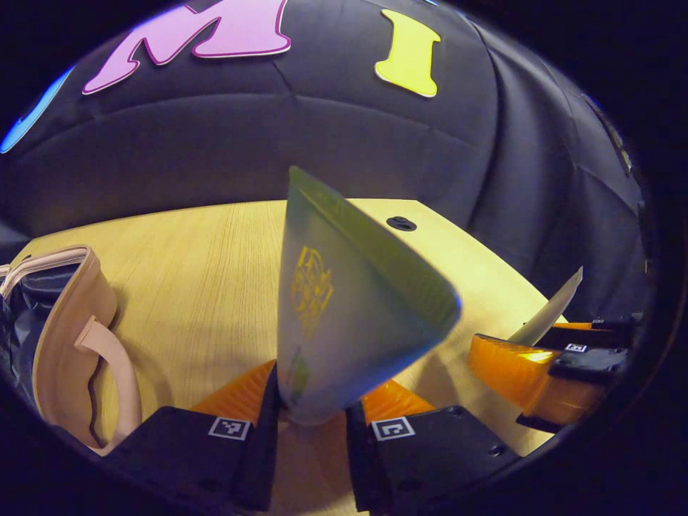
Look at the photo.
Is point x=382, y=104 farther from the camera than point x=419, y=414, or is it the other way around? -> point x=382, y=104
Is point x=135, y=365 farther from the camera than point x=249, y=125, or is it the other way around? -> point x=249, y=125
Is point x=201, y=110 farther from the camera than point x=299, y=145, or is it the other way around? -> point x=299, y=145
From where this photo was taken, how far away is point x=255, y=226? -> 34.1cm
